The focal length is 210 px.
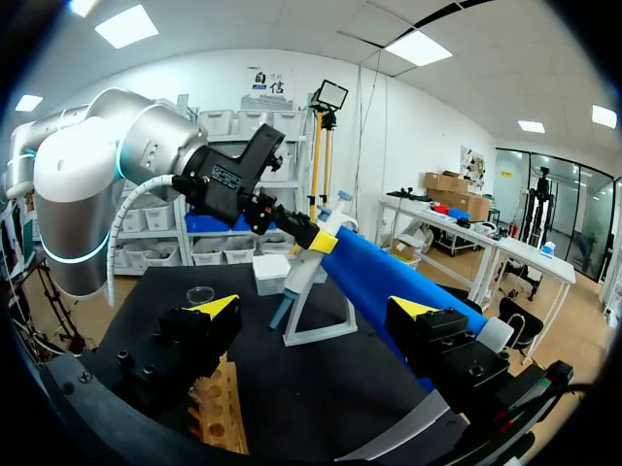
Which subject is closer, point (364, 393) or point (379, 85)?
point (364, 393)

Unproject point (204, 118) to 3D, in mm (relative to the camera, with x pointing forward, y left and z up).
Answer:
(1380, 937, 916)

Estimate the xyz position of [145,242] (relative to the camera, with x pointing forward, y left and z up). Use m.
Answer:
(1.656, 1.841, -0.167)

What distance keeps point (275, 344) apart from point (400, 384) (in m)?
0.266

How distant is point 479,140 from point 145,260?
6127 millimetres

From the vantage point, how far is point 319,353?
0.355 m

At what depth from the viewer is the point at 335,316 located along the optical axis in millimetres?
477

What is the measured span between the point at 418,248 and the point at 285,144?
2.069 m

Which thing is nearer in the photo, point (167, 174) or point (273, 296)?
point (167, 174)

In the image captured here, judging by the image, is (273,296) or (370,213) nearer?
(273,296)

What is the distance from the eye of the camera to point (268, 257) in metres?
0.621

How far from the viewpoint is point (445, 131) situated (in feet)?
9.446

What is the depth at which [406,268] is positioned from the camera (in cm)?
16.8

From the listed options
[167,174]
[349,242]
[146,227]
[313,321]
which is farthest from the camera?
[146,227]

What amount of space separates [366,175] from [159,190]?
269.2cm

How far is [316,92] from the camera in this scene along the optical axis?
4.651ft

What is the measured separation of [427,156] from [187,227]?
3.471 metres

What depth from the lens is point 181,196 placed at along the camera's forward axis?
1.523 meters

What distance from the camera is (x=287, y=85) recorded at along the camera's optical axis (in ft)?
6.469

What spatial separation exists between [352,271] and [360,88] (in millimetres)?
2812

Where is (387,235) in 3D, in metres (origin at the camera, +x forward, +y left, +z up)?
(2.965, -1.088, -0.129)

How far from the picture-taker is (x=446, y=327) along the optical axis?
0.186 feet

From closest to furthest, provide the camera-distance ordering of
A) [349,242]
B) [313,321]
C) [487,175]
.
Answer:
[349,242]
[313,321]
[487,175]
